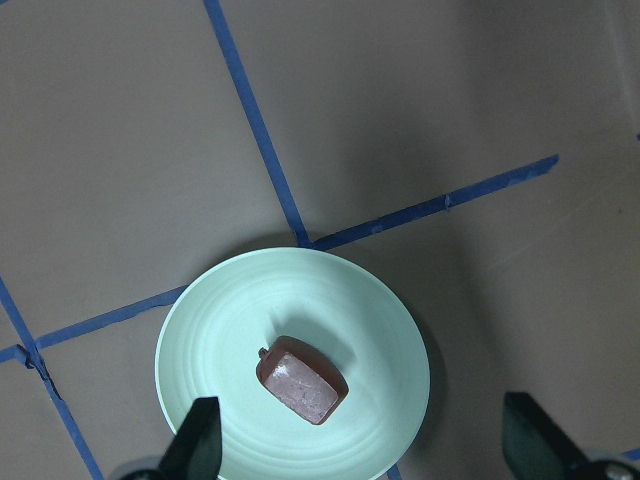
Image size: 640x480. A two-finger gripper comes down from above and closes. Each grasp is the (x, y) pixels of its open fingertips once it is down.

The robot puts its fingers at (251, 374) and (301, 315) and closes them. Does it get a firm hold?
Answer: Yes

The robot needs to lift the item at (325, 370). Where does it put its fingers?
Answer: [[248, 348], [359, 384]]

